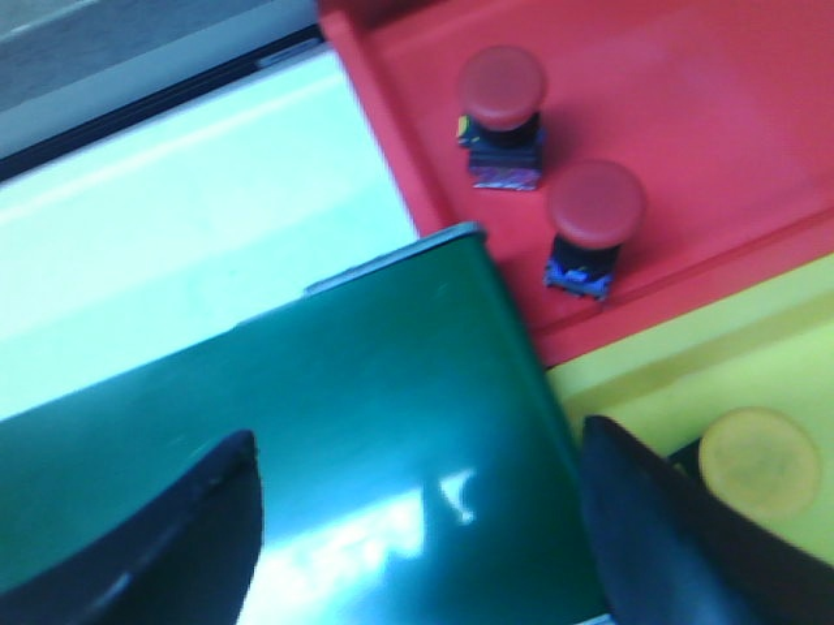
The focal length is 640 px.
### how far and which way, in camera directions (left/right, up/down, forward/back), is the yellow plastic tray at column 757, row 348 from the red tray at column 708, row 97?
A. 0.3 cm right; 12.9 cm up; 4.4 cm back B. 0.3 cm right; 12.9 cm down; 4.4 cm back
B

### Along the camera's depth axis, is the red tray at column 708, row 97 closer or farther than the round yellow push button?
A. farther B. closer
A

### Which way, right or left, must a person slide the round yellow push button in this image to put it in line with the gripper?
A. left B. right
A

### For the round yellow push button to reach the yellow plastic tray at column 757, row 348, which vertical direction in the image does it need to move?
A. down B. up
B

